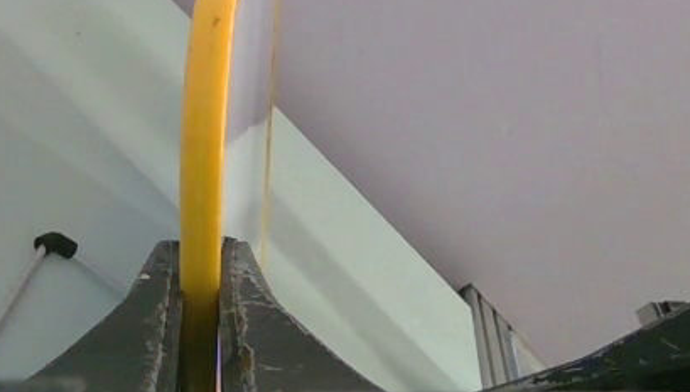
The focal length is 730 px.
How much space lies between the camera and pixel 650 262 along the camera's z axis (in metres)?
0.941

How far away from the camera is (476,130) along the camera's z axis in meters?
0.888

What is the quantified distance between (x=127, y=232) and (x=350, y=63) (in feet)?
1.534

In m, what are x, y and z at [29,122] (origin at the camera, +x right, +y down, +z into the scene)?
(-0.206, -0.048, 0.446)

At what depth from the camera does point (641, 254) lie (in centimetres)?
93.7

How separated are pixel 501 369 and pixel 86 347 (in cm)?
81.7

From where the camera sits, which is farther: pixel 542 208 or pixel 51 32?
pixel 542 208

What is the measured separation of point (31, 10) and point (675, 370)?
0.497 metres

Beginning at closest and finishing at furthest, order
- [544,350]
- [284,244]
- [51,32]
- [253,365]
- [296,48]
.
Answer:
1. [253,365]
2. [51,32]
3. [284,244]
4. [296,48]
5. [544,350]

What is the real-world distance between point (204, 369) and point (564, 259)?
87.7 centimetres

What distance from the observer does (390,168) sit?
912 millimetres

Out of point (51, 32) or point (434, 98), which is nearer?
point (51, 32)

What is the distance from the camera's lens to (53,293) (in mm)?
367

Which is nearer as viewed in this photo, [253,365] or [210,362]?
[253,365]

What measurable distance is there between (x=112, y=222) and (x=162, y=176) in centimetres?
9.1

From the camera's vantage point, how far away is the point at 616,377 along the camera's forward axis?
0.244m

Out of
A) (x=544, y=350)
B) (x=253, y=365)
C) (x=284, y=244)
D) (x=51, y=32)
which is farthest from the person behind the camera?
(x=544, y=350)

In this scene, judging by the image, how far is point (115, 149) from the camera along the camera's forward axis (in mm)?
508

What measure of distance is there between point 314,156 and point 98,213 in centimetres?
42.8

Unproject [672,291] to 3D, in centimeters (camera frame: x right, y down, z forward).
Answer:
(38.1, 11.2, 95.0)

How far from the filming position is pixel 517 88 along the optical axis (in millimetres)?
867

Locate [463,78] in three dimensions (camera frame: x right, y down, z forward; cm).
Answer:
(13.0, -13.5, 86.5)

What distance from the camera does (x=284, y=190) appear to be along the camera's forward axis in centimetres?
71.1
